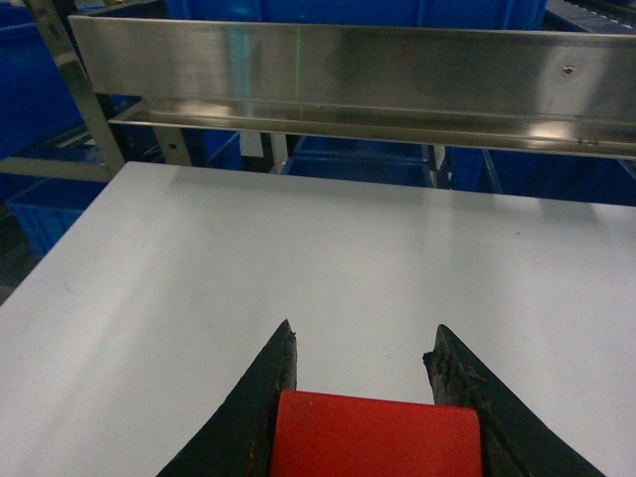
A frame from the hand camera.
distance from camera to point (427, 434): 6.5 cm
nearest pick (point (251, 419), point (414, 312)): Point (251, 419)
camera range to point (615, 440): 27.8 cm
